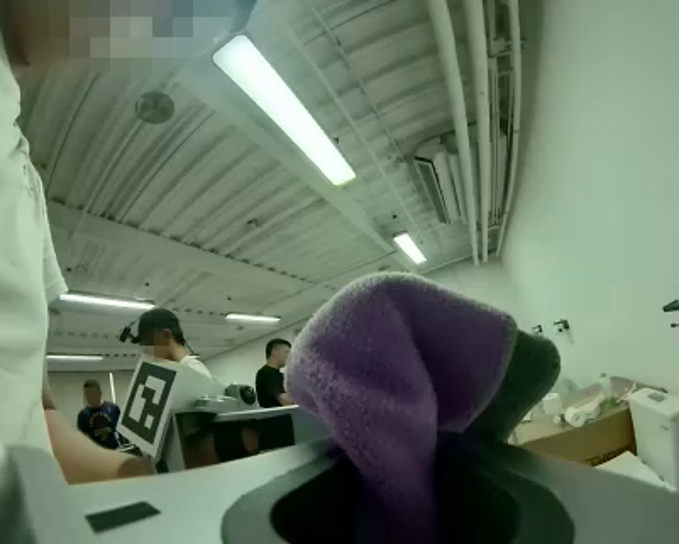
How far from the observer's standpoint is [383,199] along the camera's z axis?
274.4cm

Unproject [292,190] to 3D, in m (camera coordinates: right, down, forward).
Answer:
(-0.448, -0.751, 2.403)

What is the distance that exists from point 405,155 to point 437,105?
0.536m

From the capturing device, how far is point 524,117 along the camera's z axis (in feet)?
4.635

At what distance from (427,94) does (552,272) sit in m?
1.837

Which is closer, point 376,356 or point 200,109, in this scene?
point 376,356

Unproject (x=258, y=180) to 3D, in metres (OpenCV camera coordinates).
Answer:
(-0.703, -0.779, 2.194)

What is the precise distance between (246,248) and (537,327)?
3.965m

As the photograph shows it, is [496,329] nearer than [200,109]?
Yes

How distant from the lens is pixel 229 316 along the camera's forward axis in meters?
4.296

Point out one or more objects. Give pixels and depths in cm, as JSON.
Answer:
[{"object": "cloth", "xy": [395, 385], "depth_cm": 7.6}]

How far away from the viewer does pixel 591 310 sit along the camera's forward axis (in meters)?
1.247

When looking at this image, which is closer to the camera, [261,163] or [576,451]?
[576,451]

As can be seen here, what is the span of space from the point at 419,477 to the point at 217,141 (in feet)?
7.087

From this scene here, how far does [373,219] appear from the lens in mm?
3068

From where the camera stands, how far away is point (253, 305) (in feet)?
15.277

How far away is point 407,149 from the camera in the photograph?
211.8cm

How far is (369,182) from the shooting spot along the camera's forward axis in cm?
245.7
